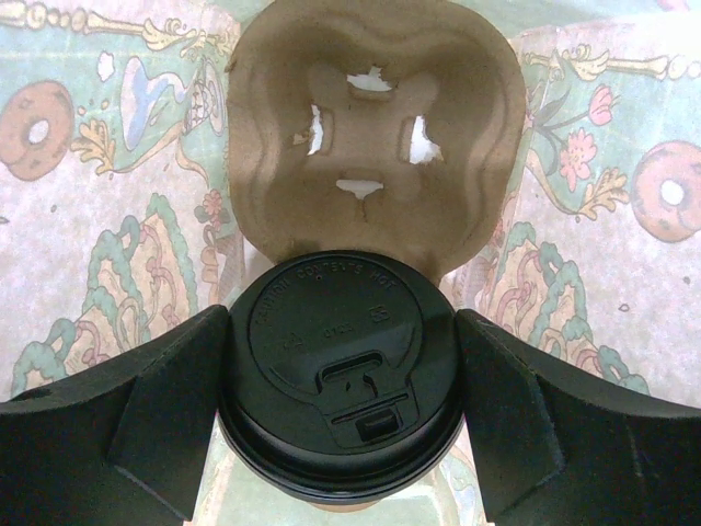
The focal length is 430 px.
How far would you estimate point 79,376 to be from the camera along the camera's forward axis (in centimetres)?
8.5

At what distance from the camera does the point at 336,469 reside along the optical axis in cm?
12.4

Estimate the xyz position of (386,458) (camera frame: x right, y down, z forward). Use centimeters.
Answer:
(1.1, 5.8, 12.6)

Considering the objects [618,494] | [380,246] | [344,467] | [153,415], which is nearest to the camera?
[618,494]

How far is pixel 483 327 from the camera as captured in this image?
0.119 metres

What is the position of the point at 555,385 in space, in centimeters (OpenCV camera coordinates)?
(3.8, 2.3, 7.9)

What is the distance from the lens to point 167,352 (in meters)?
0.098

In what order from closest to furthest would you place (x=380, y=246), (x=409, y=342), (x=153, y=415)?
(x=153, y=415) → (x=409, y=342) → (x=380, y=246)

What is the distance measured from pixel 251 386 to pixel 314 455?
0.030 meters

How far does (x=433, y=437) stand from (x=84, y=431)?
99mm

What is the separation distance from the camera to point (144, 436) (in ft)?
0.274

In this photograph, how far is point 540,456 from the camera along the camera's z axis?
79 millimetres

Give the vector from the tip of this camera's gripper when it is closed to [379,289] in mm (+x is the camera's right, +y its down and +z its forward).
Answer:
(15, -8, 13)

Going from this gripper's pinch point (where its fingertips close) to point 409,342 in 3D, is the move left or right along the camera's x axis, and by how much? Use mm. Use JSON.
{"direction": "right", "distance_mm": 24}

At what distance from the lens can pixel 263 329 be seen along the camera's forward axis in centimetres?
15.0

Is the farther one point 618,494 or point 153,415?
point 153,415

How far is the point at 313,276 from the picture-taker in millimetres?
168

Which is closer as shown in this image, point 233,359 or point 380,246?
point 233,359

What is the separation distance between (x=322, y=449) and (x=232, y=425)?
0.032 meters

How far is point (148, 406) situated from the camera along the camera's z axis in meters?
0.085

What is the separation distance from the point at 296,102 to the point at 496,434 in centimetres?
12.3

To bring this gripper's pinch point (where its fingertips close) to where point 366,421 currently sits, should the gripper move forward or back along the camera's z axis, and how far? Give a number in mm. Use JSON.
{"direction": "back", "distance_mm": 21}

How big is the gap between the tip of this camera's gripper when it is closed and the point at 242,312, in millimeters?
36

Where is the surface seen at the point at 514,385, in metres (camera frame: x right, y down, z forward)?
(0.035, 0.026, 0.091)

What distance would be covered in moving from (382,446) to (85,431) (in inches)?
3.23
